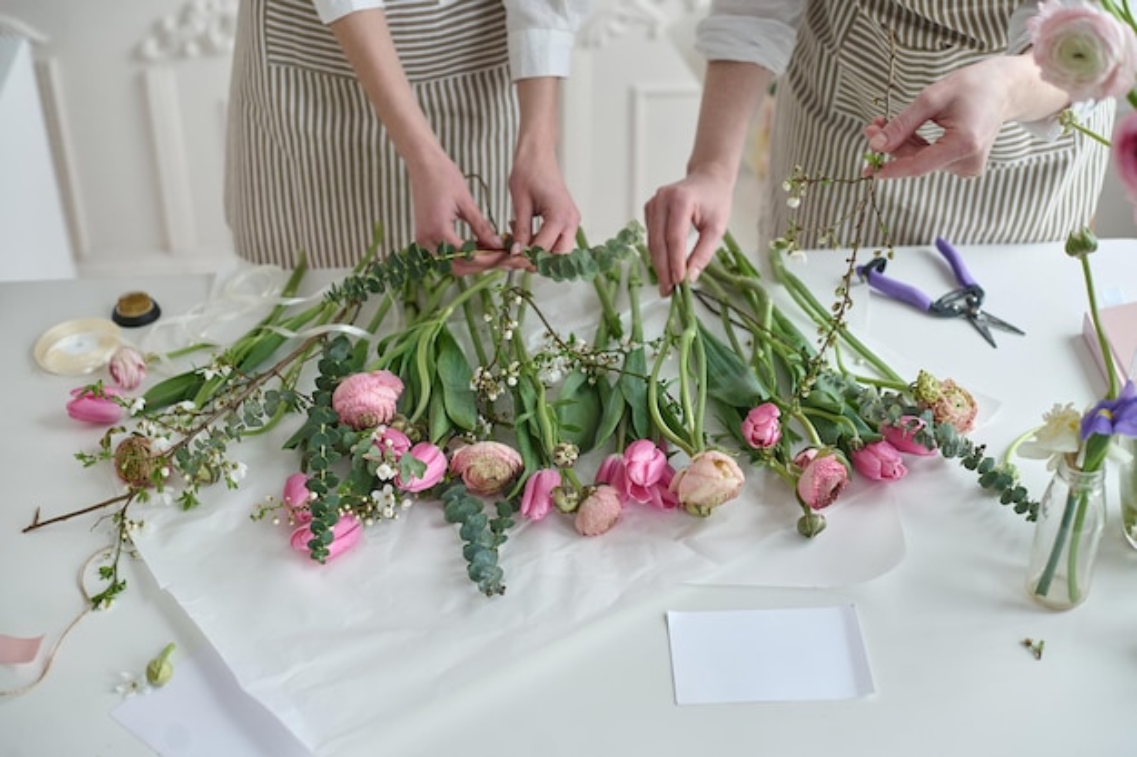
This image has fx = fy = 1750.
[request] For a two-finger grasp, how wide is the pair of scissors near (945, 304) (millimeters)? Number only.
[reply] 67
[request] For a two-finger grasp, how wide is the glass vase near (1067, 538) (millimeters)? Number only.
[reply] 48
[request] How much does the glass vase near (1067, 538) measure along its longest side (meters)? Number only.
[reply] 0.108
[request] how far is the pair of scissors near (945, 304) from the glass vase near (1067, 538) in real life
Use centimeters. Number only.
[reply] 39.2
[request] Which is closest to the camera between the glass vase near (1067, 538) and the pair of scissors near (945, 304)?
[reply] glass vase
